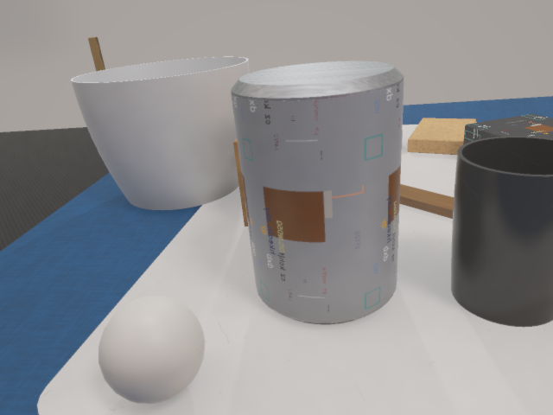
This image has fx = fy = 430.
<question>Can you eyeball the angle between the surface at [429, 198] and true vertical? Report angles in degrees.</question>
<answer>roughly 90°</answer>
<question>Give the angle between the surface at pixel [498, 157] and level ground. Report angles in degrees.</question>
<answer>roughly 89°</answer>
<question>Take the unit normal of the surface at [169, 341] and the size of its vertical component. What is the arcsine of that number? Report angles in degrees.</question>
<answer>roughly 39°</answer>
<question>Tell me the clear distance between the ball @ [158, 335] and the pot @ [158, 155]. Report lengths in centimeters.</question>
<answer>roughly 15.0 cm</answer>
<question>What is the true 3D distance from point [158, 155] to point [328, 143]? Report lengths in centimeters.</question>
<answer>roughly 18.0 cm</answer>
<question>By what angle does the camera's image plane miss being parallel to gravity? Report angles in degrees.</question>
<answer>roughly 24°</answer>
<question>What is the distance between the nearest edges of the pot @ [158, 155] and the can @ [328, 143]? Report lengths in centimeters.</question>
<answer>roughly 9.3 cm</answer>
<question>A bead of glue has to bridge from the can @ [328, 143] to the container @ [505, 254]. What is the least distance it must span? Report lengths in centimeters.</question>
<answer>roughly 2.4 cm</answer>
